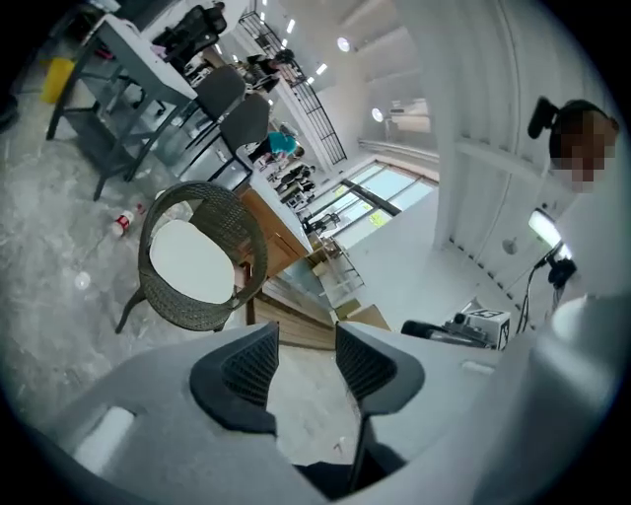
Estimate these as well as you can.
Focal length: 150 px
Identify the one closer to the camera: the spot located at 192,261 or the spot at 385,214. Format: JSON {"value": "spot located at 192,261"}
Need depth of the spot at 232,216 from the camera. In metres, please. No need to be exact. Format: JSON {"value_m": 0.7}
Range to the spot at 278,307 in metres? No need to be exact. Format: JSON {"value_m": 1.4}
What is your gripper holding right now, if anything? Nothing; it looks empty.
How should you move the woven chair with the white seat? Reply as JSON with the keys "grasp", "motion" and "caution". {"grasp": "hold the rim of the woven backrest", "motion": "slide it slowly across the floor rather than lifting it", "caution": "keep it clear of the bottle lying on the floor nearby"}
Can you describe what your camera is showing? A tilted fisheye view of a bright, high-ceilinged workspace shows a round woven chair with a white seat, grey tables, dark chairs, a person in a teal top in the background, and two black gripper fingers at the bottom.
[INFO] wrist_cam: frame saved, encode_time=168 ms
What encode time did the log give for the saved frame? 168 ms
